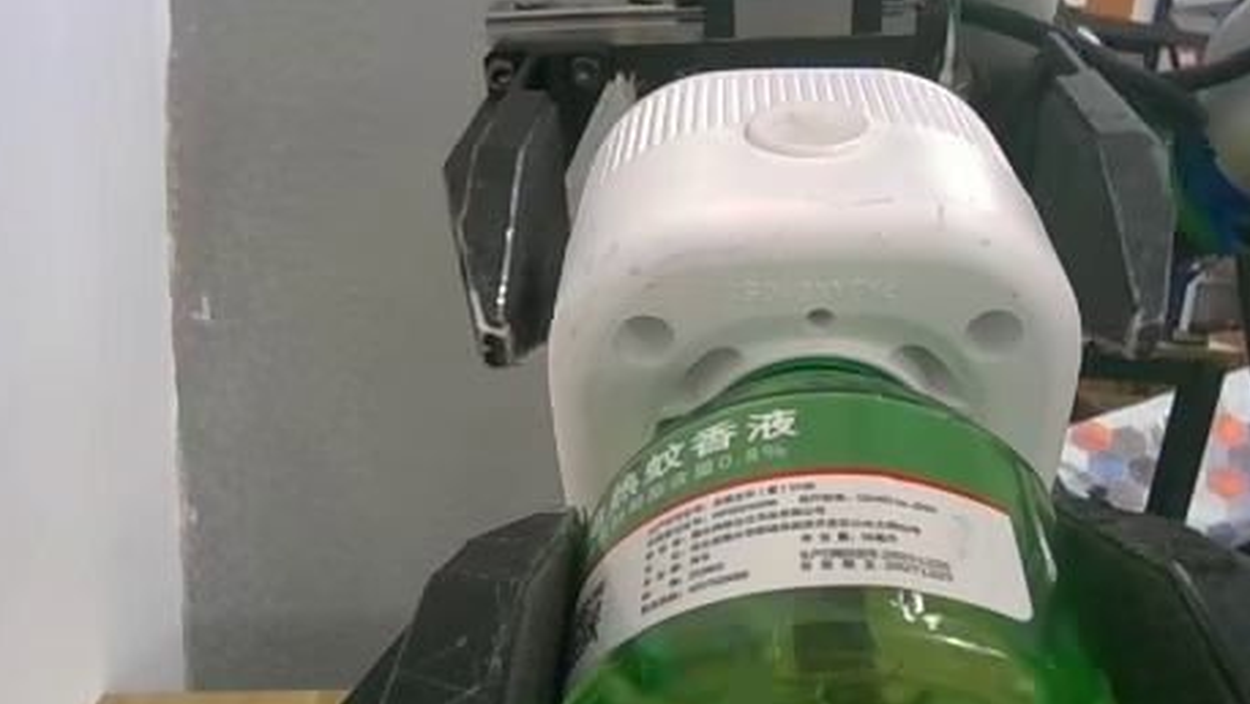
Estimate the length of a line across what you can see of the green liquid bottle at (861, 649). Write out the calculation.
Physical span ≈ 3.4 cm
Edge pixels: (571, 649), (1076, 649)
Span in pixels = 1076 - 571 = 505 px
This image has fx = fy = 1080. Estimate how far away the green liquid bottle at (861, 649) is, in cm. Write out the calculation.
Depth = focal length * physical span / span in pixels = 1080 * 3.4 / 505 = 7.3 cm
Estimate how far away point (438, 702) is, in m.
0.065
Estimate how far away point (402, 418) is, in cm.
61.7
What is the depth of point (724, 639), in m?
0.073
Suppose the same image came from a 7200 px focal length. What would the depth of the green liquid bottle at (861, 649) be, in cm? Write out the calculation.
Depth = focal length * physical span / span in pixels = 7200 * 3.4 / 505 = 48.5 cm
